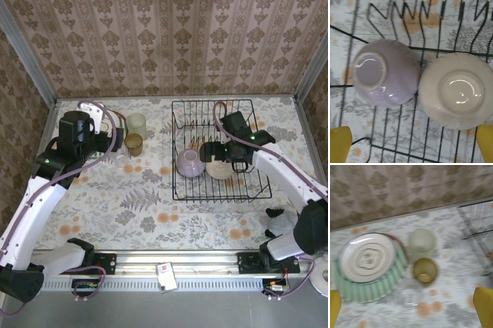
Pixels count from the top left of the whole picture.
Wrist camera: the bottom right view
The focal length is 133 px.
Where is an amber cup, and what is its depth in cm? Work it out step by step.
Location: (425, 270)
Edges: (413, 270), (437, 270)
Span in pixels = 437 - 413 = 24 px
Real span ≈ 6.5 cm
Distance = focal length · real span / span in pixels = 133 · 6.5 / 24 = 36.0 cm
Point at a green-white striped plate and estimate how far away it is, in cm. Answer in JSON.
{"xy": [392, 284], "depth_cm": 40.2}
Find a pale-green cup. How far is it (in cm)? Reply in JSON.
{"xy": [421, 241], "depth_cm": 37.0}
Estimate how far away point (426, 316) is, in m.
0.363
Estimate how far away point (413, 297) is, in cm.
39.5
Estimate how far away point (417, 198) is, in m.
0.572
